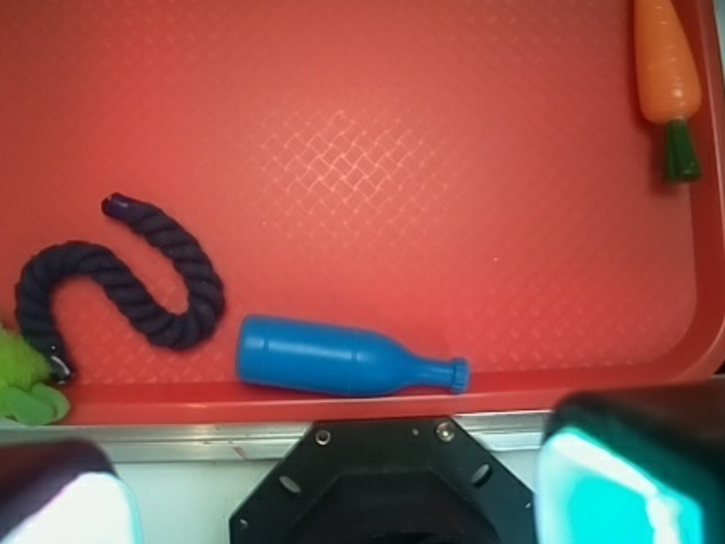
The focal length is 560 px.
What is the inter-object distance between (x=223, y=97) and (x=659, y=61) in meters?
0.21

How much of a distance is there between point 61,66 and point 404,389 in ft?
0.75

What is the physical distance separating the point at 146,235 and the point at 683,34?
0.919ft

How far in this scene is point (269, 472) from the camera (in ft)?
0.85

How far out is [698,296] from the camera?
0.28m

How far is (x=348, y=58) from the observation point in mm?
275

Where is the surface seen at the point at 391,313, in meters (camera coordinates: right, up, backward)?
(0.014, -0.020, -0.269)

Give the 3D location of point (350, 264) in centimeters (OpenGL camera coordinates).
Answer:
(-0.6, 0.4, -26.9)

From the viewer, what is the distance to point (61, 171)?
26.2cm

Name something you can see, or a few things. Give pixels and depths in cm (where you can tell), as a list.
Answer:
- orange carrot (666, 58): 26.8 cm
- blue bottle (345, 359): 24.3 cm
- red tray (338, 87): 27.4 cm
- dark navy rope (136, 279)

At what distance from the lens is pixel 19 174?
0.26 m

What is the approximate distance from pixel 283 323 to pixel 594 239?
0.517 ft

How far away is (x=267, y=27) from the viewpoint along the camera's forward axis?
27.3 centimetres

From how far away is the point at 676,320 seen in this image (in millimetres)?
276

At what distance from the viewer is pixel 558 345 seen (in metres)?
0.27
